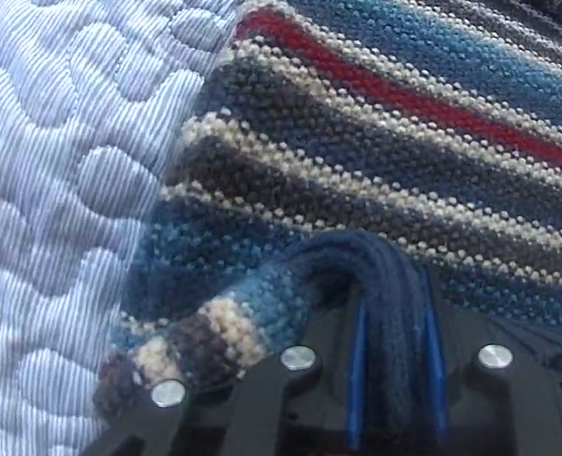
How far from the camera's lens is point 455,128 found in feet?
0.465

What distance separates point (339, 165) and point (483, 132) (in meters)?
0.061

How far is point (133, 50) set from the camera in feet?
0.415

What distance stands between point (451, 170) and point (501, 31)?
8.3 cm

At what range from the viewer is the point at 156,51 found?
13.1 cm

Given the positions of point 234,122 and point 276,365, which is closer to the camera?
point 276,365

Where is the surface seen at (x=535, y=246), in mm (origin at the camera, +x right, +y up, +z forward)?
(94, -9, 136)

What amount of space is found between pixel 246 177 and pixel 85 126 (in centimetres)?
5.3

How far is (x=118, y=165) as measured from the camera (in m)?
0.121

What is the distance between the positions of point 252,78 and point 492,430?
0.373 ft

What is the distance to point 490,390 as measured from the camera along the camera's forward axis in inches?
2.79

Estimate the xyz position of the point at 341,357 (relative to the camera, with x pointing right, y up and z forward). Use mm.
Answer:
(12, -28, 88)

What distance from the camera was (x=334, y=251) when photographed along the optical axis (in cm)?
11.2

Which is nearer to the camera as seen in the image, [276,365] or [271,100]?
[276,365]

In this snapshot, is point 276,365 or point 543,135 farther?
point 543,135

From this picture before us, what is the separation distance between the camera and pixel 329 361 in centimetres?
8.7

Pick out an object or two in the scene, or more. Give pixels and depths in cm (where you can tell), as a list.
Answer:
- quilted bedspread (11, 70)
- sweater (422, 132): 14.0 cm

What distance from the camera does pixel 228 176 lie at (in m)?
0.120
